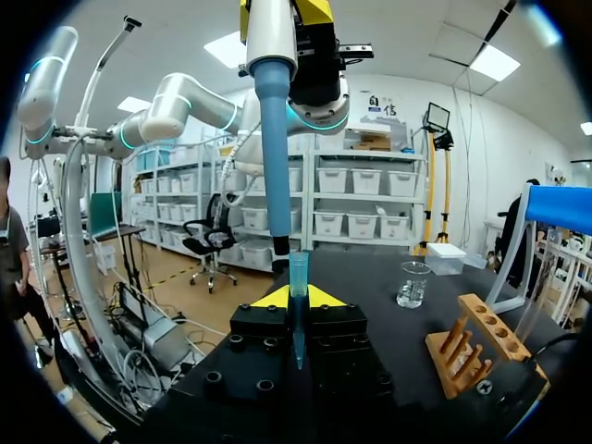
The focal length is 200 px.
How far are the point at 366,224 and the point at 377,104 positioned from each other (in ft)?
5.090

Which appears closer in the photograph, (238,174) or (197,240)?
(197,240)

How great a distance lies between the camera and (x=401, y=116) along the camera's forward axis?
1.964 meters

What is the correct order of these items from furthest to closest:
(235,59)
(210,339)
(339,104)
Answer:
(235,59)
(210,339)
(339,104)

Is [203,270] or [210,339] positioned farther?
[203,270]

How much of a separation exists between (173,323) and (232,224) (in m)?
1.488

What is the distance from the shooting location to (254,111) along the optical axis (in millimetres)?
314

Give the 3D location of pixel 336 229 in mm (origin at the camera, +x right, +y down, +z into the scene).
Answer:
(348, 131, 1851)

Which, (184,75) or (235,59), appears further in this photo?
(235,59)

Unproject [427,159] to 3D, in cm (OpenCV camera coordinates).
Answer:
(119.5, -52.8, 148.5)

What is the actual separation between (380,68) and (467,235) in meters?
2.443

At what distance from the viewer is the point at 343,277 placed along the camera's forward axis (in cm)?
48.5

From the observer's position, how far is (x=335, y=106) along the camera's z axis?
24.9 centimetres

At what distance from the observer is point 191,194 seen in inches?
90.27

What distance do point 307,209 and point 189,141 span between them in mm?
2533

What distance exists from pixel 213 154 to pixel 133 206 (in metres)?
2.630

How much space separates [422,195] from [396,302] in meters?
1.850

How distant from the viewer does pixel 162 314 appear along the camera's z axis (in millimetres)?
759

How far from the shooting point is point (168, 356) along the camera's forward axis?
1.982 feet

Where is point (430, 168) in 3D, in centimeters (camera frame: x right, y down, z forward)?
(117.8, -42.6, 143.7)

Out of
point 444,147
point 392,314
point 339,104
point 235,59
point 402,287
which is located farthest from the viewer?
point 235,59

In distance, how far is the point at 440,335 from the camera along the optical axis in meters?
0.201

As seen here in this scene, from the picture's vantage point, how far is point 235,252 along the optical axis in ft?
7.168
